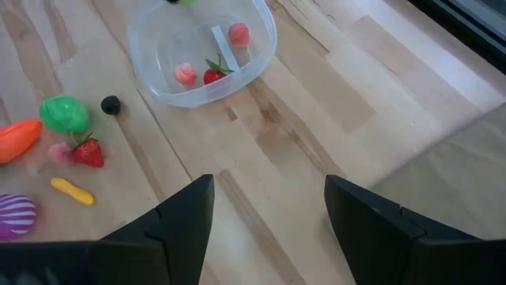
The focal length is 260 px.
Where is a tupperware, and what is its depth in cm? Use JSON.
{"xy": [178, 32], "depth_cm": 37.4}
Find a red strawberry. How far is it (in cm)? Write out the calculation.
Location: (87, 153)
Edges: (85, 164), (92, 138)
Span in pixels = sqrt((92 - 85)^2 + (164 - 138)^2) = 27 px
True span: about 3.1 cm
Distance = focal length * true span / span in pixels = 260 * 3.1 / 27 = 29.9 cm
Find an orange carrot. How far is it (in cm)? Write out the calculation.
Location: (20, 134)
Edges: (15, 124), (24, 152)
Span in pixels = sqrt((24 - 15)^2 + (152 - 124)^2) = 29 px
True span: about 3.8 cm
Distance = focal length * true span / span in pixels = 260 * 3.8 / 29 = 34.1 cm
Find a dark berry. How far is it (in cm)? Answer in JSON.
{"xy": [111, 104], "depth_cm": 33.0}
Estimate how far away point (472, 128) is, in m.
0.27
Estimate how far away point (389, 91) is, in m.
0.30
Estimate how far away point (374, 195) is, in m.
0.08
